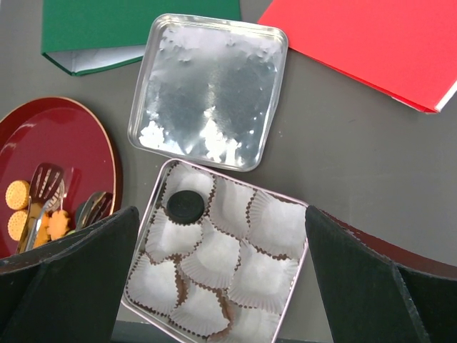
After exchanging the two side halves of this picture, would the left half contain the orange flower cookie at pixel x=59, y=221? no
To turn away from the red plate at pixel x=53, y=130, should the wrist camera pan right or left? right
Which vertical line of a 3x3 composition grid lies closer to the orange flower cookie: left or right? left
